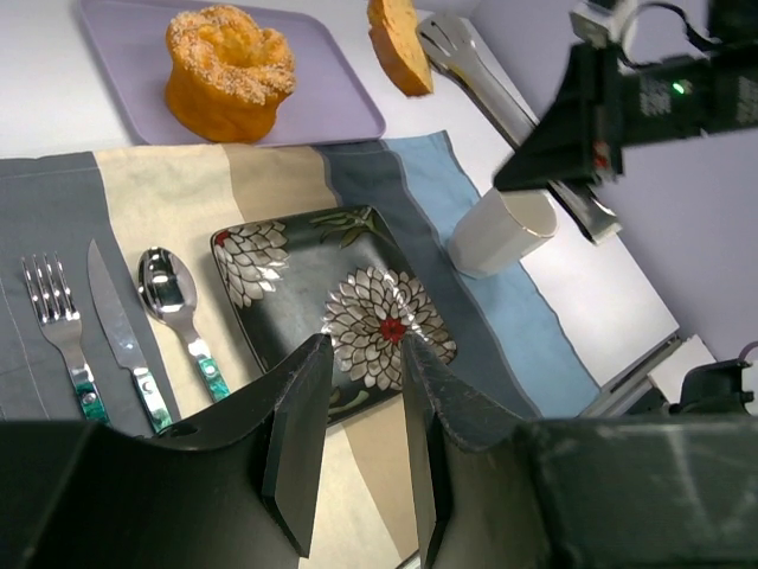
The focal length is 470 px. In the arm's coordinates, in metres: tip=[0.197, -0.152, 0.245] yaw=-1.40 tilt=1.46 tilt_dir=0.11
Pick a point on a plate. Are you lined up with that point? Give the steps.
Plate: pixel (327, 272)
Going straight down, the gripper lands at: (223, 469)
Gap right in the image ≈ 0.067 m
Gap up in the image ≈ 0.187 m
Image right, in the arm's axes = (cos(yaw), sin(yaw)) = (cos(-1.40), sin(-1.40)) = (0.170, -0.985)
Image up, in the arm's axes = (-sin(yaw), cos(yaw)) = (0.985, 0.170)
Move = gap right × image right + gap up × image up = 0.067 × (0.170, -0.985) + 0.187 × (0.985, 0.170) = (0.196, -0.034) m
Goal = tip + move = (0.197, -0.152) + (0.196, -0.034) = (0.393, -0.186) m
Length of the move = √(0.196² + (-0.034)²) = 0.199 m
Lined up (within 0.02 m)? 0.199 ≥ 0.02, so no
